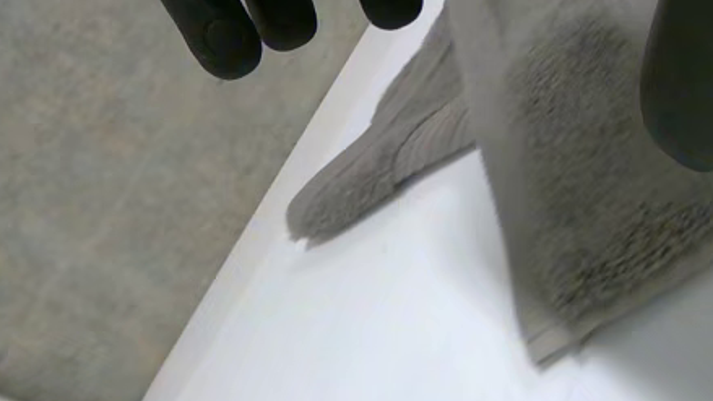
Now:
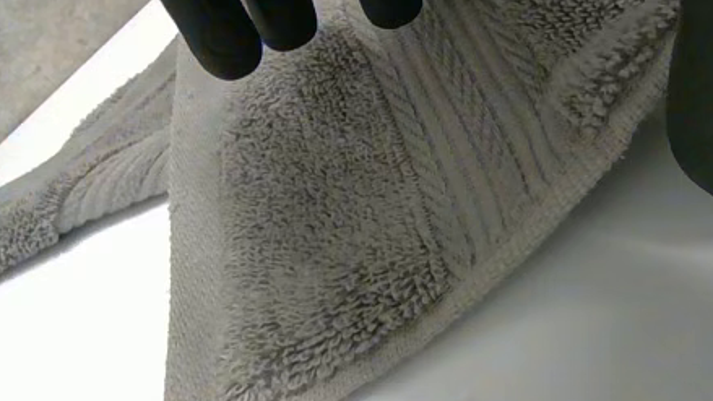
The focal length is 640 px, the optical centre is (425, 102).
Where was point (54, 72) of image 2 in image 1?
[336, 55]
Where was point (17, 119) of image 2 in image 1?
[318, 98]
